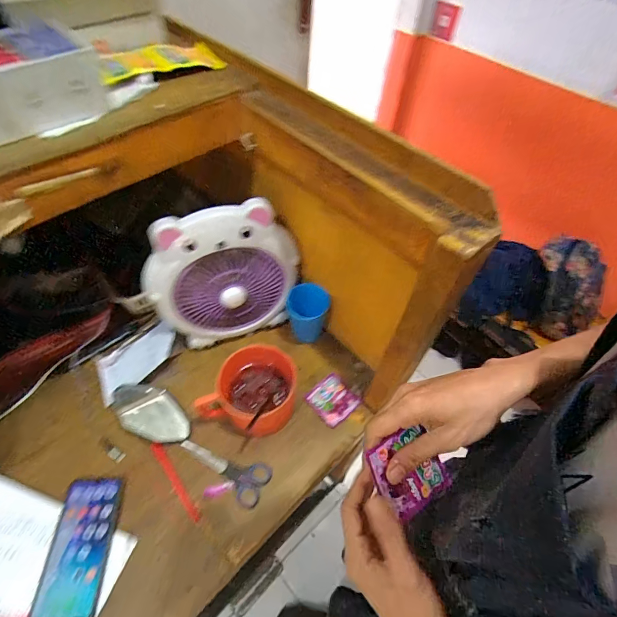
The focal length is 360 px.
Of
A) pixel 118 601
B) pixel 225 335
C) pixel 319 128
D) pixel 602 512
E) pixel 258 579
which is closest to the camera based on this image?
pixel 602 512

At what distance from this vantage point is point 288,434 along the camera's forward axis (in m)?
0.610

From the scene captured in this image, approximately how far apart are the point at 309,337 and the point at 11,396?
1.693ft

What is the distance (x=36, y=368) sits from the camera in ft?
2.062

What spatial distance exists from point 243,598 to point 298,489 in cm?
77.8

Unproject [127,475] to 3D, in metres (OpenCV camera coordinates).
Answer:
(-0.278, 0.257, 0.557)

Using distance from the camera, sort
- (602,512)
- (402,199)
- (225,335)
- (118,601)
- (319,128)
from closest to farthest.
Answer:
(602,512)
(402,199)
(319,128)
(118,601)
(225,335)

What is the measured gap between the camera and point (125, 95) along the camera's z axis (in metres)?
0.433

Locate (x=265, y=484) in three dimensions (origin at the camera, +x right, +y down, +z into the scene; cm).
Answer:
(-6.6, 27.1, 55.7)

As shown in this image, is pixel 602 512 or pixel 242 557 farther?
pixel 242 557

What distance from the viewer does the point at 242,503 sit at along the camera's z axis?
1.772ft

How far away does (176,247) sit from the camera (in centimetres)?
51.8

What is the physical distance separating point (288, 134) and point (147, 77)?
197mm

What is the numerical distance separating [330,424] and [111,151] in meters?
0.502

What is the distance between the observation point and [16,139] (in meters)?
0.369

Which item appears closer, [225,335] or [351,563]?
[351,563]

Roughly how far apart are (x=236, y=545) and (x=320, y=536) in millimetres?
777

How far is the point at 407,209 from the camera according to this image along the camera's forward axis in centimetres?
35.4

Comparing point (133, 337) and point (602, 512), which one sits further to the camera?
point (133, 337)

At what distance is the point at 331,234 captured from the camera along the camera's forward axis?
0.547 metres

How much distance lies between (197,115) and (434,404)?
17.29 inches

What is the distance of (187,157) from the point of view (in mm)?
495

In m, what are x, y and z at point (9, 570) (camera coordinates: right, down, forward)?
(-0.393, 0.344, 0.476)
